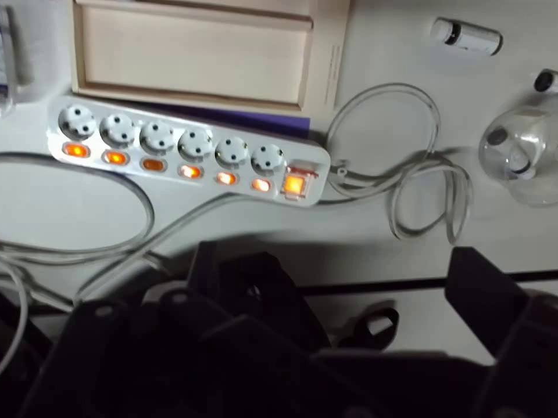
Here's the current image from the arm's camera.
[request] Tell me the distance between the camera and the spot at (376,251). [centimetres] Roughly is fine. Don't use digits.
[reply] sixty-one centimetres
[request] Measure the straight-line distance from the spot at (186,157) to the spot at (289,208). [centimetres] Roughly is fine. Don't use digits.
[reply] fifteen centimetres
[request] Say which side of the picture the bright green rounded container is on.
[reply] Right side, but it's clear, not green.
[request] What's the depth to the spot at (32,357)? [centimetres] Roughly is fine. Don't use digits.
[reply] fifty-six centimetres
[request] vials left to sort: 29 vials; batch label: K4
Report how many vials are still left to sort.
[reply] There are 29 vials left to sort.
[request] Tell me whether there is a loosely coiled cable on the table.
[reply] Yes, a pale cable lies loosely coiled on the table.
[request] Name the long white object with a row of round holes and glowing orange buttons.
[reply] a power strip
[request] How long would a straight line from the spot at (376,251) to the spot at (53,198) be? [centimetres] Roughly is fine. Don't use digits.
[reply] forty-three centimetres
